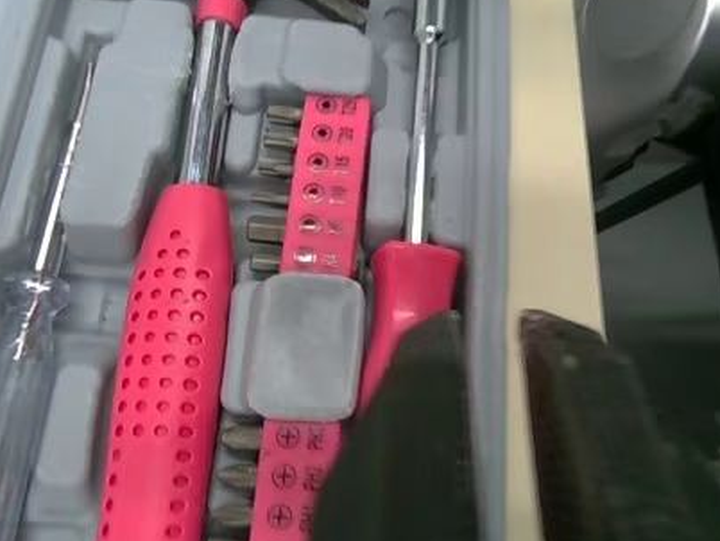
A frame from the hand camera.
distance from camera to the pink nut driver at column 420, row 103?
[1] 0.300 m
[2] 0.180 m
[2] 0.180 m
How far from the camera would you say the point at column 180, row 192 is?
[1] 0.164 m
[2] 0.106 m
[3] 0.255 m
[4] 0.396 m
[1] 0.164 m
The point at column 402, row 412 or the hammer at column 162, row 373, farther from camera?
[1] the point at column 402, row 412
[2] the hammer at column 162, row 373
[2] the hammer at column 162, row 373
dist the hammer at column 162, row 373 to the pink nut driver at column 420, row 103?
[1] 0.089 m
[2] 0.289 m
[3] 0.161 m
[1] 0.089 m
Depth of the point at column 260, row 242 from the viewer?
[1] 0.367 m
[2] 0.168 m
[2] 0.168 m
Which one is more distant from the lens: the point at column 620, row 13 or the point at column 172, row 273?
[1] the point at column 620, row 13
[2] the point at column 172, row 273
[1] the point at column 620, row 13
